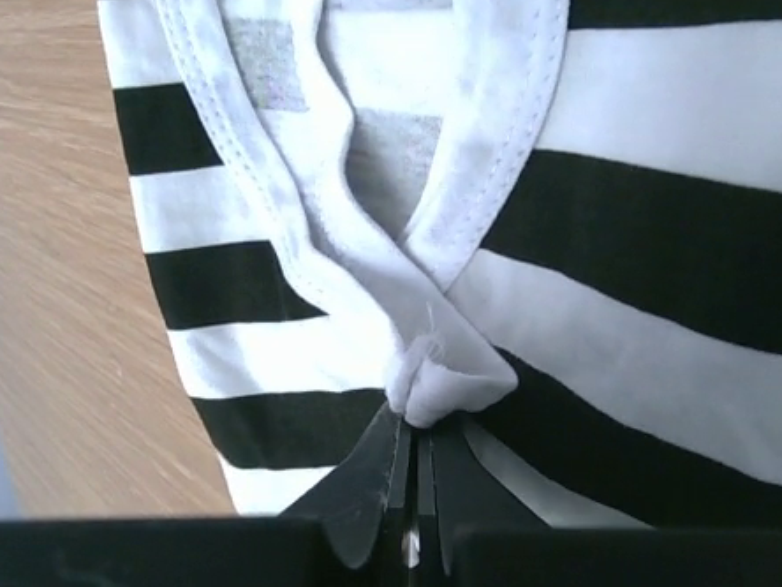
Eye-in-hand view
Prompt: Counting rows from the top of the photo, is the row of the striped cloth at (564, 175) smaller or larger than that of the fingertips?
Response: The row number is smaller for the striped cloth at (564, 175).

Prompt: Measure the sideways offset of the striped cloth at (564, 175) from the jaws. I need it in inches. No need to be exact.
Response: Approximately 1 inch to the right.

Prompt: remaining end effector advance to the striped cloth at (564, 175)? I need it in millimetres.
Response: 7 millimetres along the approach axis.

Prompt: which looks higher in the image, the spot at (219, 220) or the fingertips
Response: The spot at (219, 220) is higher in the image.

